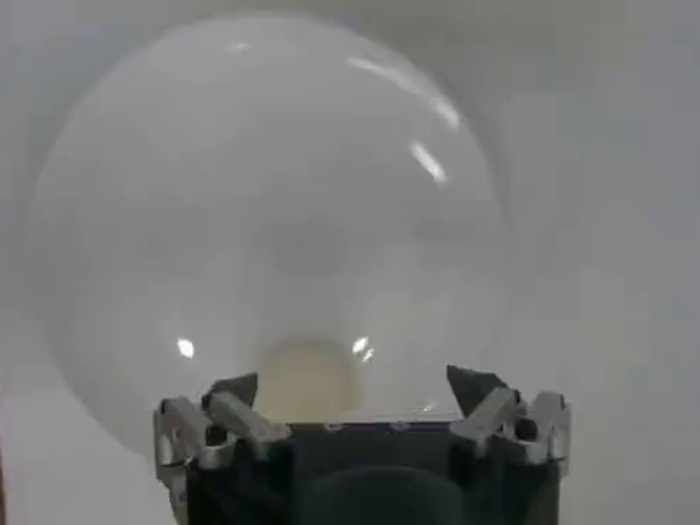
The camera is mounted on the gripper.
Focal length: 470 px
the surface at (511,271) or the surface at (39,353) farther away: The surface at (511,271)
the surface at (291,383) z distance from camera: 13.0 inches
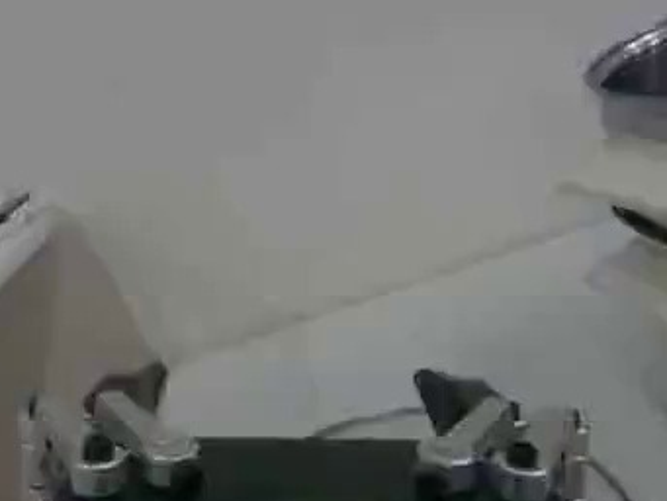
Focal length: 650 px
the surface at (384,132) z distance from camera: 25.5 inches
